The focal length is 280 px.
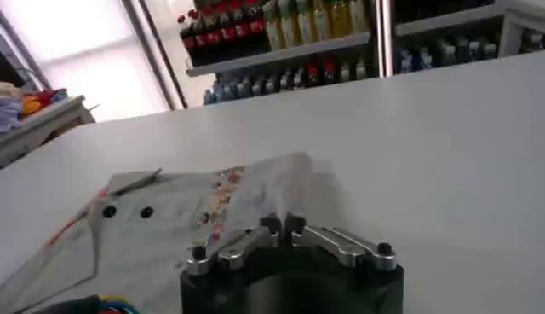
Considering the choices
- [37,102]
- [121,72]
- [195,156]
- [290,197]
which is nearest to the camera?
[290,197]

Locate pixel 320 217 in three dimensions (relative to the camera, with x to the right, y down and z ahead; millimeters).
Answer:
(42, 51, 267)

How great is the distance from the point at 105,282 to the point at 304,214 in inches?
7.62

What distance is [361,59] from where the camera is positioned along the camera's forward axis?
133.7cm

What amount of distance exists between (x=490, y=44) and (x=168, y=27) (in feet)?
6.230

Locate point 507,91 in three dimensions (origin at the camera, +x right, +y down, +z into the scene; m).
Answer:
(0.309, -0.094, 0.372)

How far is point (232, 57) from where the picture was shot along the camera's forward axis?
134.5 cm

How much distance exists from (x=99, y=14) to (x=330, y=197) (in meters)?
2.527

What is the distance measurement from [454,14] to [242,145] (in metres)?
1.044

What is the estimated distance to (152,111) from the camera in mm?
2460

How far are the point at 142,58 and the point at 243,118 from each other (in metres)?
2.065

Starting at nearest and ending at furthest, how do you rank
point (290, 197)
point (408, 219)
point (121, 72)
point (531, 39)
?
1. point (408, 219)
2. point (290, 197)
3. point (531, 39)
4. point (121, 72)

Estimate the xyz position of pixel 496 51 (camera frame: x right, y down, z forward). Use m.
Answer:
(0.849, -0.424, 1.071)

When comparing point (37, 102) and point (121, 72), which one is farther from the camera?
point (121, 72)

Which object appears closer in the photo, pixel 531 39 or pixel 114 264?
pixel 114 264

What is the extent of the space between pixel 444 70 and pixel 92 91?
2.850 metres

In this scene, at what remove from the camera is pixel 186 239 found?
10.69 inches

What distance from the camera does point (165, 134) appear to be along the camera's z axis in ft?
1.821

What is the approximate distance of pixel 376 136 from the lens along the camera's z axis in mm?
358

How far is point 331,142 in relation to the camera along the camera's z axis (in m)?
0.372

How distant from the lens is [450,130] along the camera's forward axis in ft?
1.085

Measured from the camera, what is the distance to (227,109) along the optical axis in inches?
22.89

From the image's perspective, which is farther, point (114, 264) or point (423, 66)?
point (423, 66)
